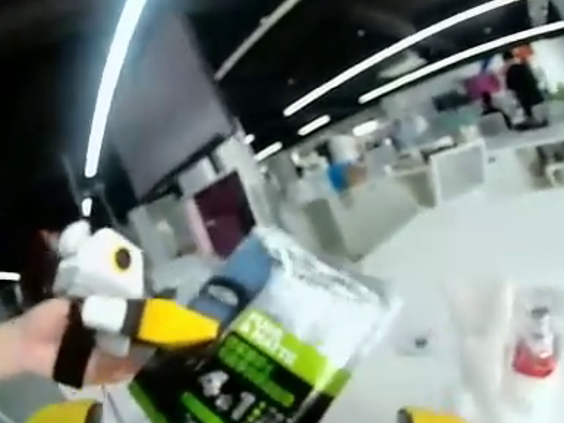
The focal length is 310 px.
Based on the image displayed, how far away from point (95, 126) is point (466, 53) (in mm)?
4936

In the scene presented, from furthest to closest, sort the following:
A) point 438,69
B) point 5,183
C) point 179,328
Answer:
1. point 438,69
2. point 5,183
3. point 179,328

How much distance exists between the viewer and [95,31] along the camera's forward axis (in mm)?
1826

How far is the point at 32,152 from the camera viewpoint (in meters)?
2.57

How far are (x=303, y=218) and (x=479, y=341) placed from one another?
339.7 cm

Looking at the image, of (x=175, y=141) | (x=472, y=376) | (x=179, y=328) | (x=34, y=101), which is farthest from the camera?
(x=34, y=101)

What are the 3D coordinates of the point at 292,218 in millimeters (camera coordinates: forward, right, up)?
(3680, 122, -86)

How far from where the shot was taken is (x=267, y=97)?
181.81 inches

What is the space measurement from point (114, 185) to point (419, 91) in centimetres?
451.5

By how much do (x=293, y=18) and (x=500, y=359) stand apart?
3.70 m

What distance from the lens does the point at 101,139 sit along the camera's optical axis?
10.340 feet

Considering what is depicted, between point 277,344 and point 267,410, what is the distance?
0.04m

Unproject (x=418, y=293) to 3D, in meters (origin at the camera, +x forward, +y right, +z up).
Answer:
(0.562, 0.275, -0.151)

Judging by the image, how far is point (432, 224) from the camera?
3.074 ft

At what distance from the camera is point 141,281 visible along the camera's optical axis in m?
0.26

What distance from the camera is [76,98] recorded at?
7.804 feet

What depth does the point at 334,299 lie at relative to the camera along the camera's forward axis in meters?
0.18

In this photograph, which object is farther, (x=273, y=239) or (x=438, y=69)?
(x=438, y=69)

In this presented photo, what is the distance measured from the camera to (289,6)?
271.6 centimetres

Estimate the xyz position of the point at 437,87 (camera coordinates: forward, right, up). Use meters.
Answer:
(3.812, 2.234, 1.853)

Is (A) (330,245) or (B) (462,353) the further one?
(A) (330,245)

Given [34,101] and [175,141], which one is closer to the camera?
[175,141]

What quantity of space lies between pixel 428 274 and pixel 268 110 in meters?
4.73
